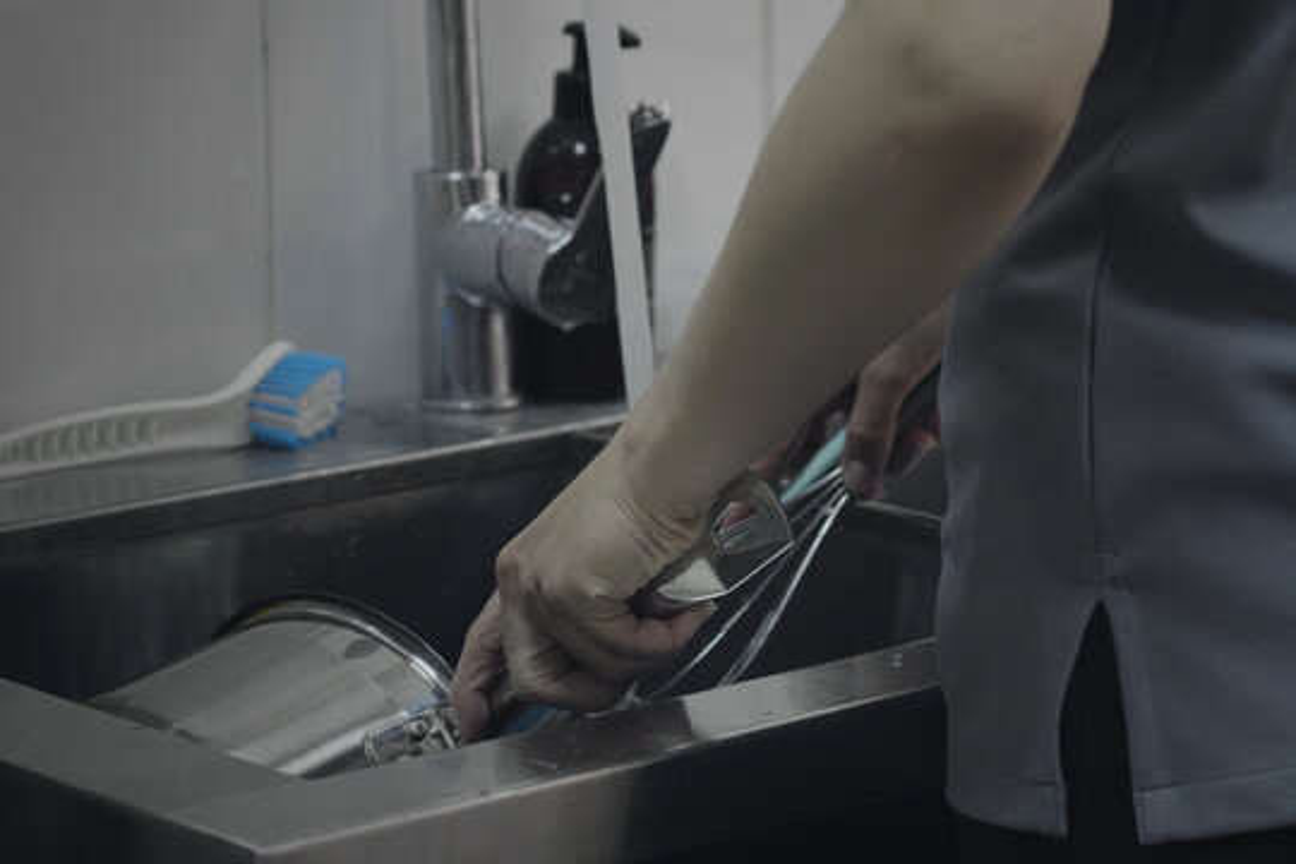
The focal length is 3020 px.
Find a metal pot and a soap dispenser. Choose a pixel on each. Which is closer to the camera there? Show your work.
Metal pot: pixel (301, 692), depth ≈ 113.7 cm
Soap dispenser: pixel (562, 195), depth ≈ 163.2 cm
Comparison: 113.7 < 163.2
Closer to the camera: metal pot
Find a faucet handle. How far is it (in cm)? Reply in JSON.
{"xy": [594, 234], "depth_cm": 155.6}
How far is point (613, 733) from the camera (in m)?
1.029
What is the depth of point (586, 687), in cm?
107.9
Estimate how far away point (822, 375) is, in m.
0.952
